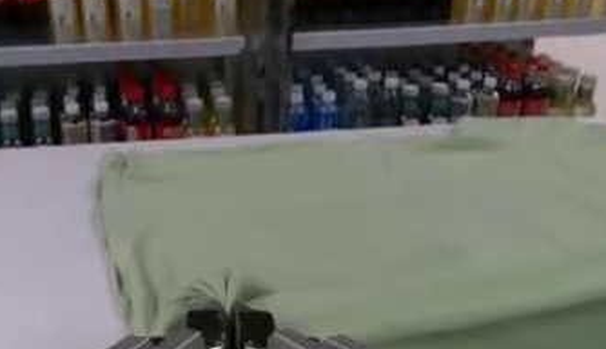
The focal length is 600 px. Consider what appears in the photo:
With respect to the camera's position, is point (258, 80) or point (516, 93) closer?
point (258, 80)

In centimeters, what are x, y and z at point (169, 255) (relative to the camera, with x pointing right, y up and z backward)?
(-8.6, -5.2, -37.5)

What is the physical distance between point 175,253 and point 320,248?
0.095 m

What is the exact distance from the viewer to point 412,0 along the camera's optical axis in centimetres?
151.5

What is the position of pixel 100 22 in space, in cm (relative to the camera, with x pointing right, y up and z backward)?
(-44.7, 33.6, -126.8)

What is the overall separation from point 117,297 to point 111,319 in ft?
0.065

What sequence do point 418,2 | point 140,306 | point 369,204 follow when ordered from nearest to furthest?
point 140,306, point 369,204, point 418,2

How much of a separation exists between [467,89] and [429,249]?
4.157 feet

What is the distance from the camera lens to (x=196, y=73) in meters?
1.581

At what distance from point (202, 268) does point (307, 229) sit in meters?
0.087

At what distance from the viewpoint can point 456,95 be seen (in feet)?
5.251

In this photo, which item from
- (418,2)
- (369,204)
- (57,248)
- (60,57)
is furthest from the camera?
(418,2)

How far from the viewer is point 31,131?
1329 millimetres

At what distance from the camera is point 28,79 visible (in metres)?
1.472

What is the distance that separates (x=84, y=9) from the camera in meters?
1.249

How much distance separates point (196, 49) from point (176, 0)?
0.119 meters

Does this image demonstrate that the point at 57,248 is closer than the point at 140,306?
No

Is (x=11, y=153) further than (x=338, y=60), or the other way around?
(x=338, y=60)

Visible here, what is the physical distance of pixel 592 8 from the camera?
5.420 feet

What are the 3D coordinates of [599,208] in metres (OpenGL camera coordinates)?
(0.213, -0.025, -0.485)

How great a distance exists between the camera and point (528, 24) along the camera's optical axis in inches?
62.10

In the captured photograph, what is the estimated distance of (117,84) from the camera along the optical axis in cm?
146.2

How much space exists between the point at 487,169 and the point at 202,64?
116.4cm
